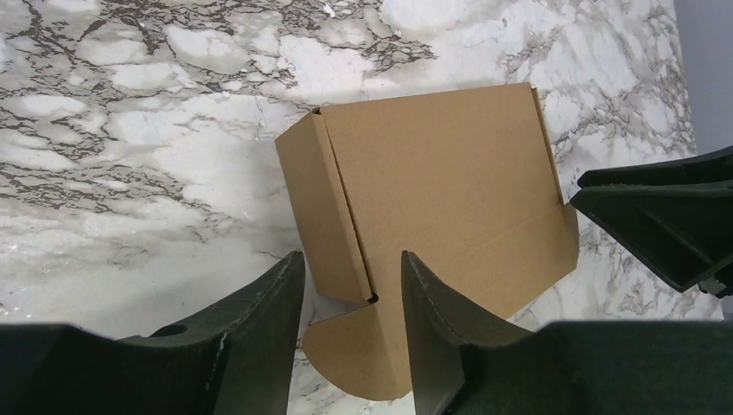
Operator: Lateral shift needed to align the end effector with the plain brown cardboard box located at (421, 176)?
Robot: Right 35mm
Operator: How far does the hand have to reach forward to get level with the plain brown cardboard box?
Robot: 58mm
